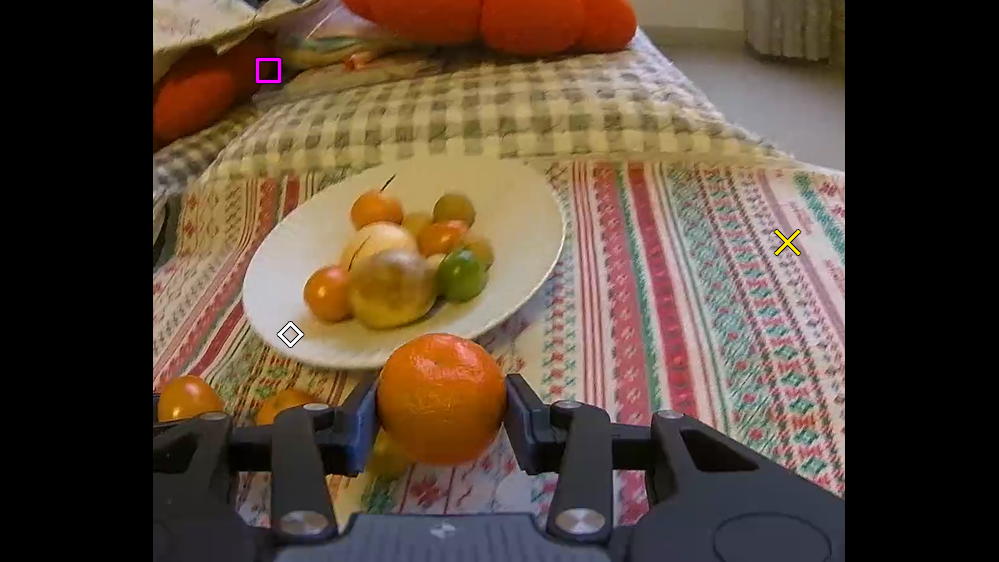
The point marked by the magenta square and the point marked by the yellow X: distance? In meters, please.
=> 0.712 m
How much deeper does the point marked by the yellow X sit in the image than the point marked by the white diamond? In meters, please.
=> 0.060 m
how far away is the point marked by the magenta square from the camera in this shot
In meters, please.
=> 0.609 m
